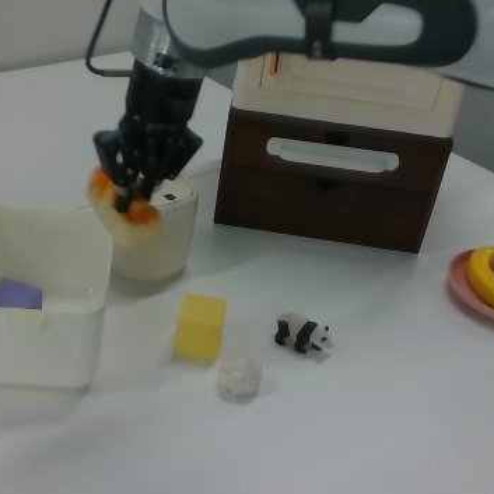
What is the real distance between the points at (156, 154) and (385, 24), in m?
0.344
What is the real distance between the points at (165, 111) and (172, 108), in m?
0.008
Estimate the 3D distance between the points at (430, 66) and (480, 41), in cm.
3.9
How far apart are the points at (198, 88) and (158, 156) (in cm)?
9.3
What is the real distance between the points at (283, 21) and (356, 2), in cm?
5.8
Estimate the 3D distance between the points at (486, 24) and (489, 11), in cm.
0.9
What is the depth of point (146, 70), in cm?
87.5
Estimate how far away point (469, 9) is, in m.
0.613
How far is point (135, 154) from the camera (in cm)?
90.7
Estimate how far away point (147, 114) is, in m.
0.868
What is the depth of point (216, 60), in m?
0.712
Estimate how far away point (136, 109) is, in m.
0.873
